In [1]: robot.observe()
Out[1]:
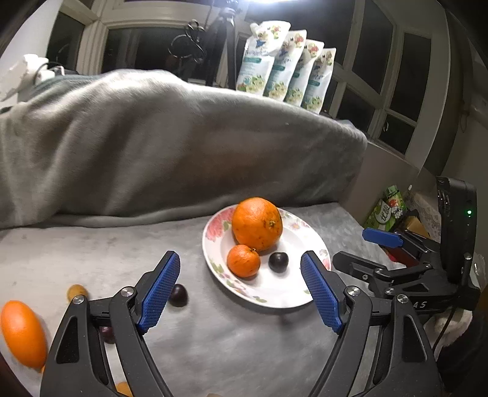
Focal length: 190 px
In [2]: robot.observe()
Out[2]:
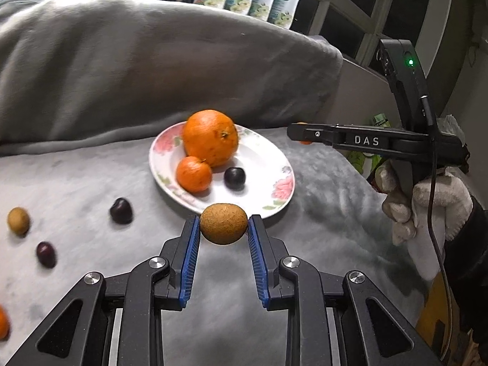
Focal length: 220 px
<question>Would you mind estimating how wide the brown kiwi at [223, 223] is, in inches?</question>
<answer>roughly 1.0 inches</answer>
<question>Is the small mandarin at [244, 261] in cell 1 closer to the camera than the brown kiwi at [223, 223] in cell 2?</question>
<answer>no</answer>
